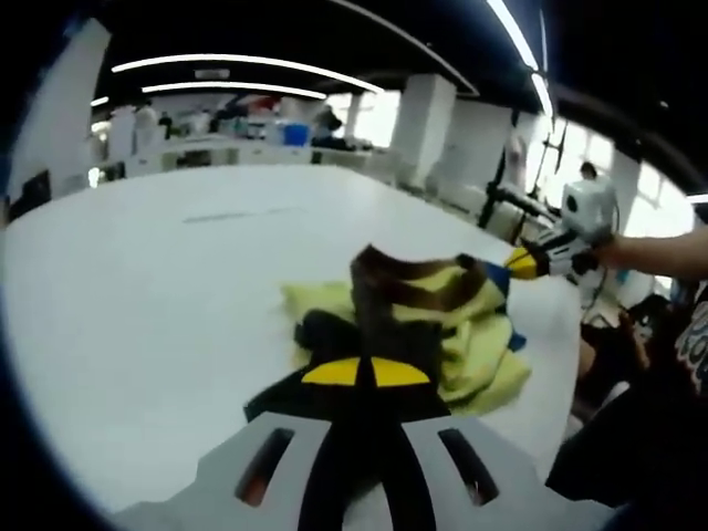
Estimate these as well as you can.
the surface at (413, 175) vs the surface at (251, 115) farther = surface at (251, 115)
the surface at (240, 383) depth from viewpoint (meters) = 0.14
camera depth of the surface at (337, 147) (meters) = 2.52
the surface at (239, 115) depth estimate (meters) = 4.27
